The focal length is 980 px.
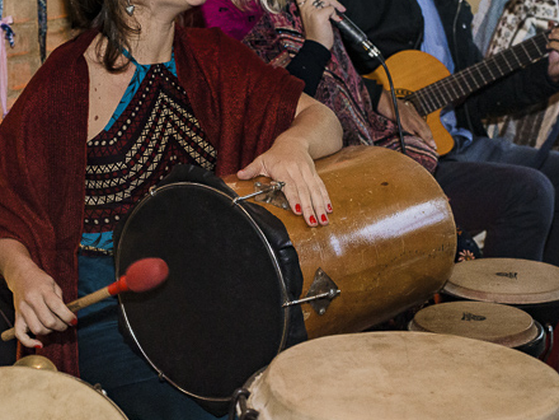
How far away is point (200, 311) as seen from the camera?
188 centimetres

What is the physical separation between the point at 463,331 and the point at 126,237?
0.91 m

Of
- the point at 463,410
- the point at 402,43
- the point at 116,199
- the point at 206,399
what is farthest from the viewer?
the point at 402,43

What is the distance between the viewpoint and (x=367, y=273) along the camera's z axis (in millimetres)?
1942

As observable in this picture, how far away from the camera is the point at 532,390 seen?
1.47 m

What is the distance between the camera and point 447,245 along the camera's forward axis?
2138 mm

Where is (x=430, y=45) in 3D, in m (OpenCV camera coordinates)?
(0.61, -0.68, 4.17)

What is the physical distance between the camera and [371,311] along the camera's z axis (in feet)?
6.56

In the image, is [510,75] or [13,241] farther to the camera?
[510,75]

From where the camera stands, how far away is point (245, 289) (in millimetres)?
1812

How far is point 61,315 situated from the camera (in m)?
1.88

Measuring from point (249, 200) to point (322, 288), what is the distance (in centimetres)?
21

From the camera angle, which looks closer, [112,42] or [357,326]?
[357,326]

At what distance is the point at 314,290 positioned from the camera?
181 centimetres

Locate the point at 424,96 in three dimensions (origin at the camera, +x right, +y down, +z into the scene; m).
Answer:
(0.56, -0.44, 3.91)

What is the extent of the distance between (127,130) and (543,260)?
222 centimetres

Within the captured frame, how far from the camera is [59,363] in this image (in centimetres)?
213

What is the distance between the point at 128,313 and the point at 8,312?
50 cm

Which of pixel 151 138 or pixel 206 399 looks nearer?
pixel 206 399

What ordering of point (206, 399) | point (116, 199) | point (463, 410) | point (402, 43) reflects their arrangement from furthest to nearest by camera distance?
point (402, 43) > point (116, 199) > point (206, 399) > point (463, 410)

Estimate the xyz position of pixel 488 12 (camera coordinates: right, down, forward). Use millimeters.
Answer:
(925, -879, 4560)

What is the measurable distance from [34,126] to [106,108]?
0.59 feet

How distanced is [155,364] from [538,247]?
6.96 feet
